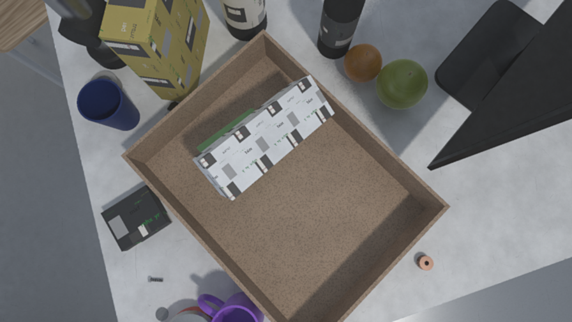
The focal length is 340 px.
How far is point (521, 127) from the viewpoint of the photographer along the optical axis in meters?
0.308

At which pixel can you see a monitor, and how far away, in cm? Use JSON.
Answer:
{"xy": [520, 88], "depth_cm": 40.0}

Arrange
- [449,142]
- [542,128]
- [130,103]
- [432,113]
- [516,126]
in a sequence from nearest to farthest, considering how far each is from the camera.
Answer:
[542,128] < [516,126] < [449,142] < [130,103] < [432,113]

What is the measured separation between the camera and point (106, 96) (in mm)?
570

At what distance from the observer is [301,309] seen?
549mm

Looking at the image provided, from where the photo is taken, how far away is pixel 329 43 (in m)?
0.581

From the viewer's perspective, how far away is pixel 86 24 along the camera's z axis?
20.09 inches

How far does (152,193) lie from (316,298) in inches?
12.52

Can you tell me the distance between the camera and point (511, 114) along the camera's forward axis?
1.177 feet

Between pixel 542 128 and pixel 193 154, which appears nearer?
pixel 542 128

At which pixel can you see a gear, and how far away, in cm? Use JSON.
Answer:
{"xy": [428, 263], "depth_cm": 55.4}

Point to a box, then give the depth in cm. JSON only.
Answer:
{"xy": [136, 218], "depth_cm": 55.1}

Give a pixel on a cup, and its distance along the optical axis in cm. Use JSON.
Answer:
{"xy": [105, 103], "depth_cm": 58.0}

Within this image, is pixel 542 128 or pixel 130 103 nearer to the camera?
pixel 542 128

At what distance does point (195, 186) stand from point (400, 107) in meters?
0.369

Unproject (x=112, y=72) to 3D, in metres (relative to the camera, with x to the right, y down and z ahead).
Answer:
(-0.317, -0.161, 0.626)

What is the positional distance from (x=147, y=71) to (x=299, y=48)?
0.274m

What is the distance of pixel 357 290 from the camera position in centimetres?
51.9

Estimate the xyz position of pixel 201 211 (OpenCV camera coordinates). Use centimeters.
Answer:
(-14.2, 8.4, 57.8)

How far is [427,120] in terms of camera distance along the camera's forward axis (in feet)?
1.993

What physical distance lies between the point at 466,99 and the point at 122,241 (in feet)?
2.053
